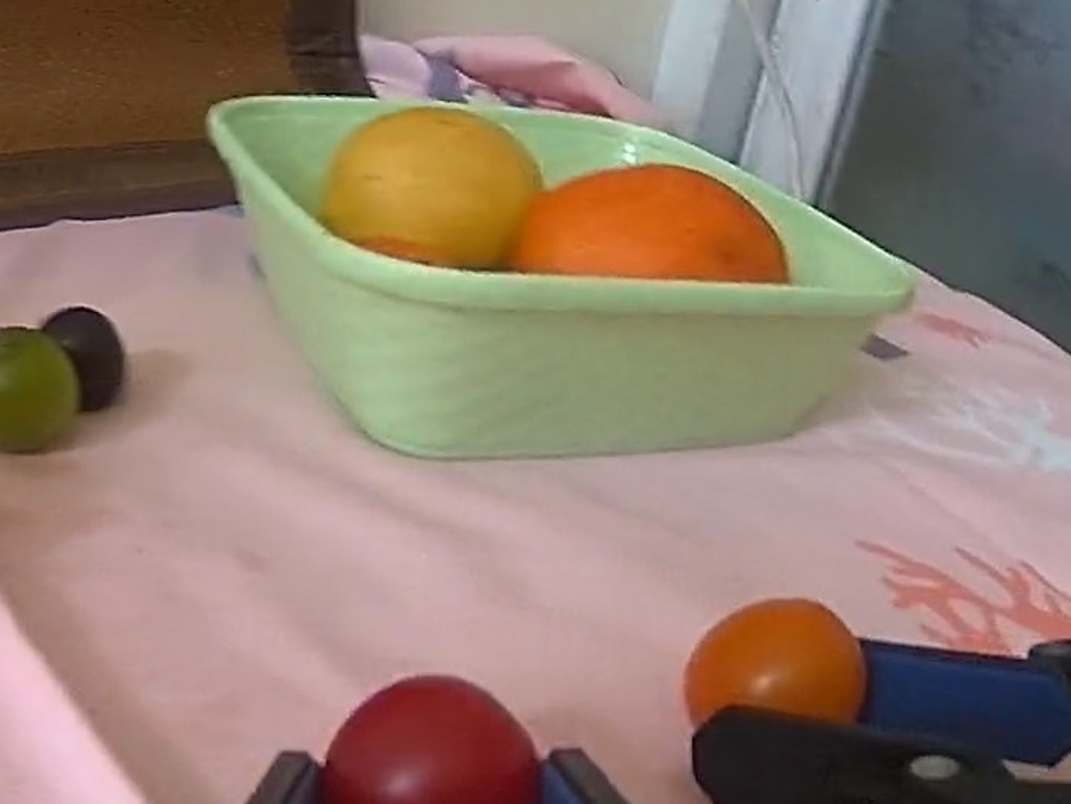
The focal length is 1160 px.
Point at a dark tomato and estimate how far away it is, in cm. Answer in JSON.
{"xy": [89, 354], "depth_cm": 26.7}
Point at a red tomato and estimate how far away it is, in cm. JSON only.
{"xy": [433, 778], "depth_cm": 14.0}
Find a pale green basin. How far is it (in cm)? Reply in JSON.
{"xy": [575, 359], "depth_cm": 26.4}
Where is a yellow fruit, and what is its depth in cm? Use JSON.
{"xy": [433, 187], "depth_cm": 30.4}
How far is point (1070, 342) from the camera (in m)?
0.552
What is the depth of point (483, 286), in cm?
23.7
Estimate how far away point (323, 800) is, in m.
0.144
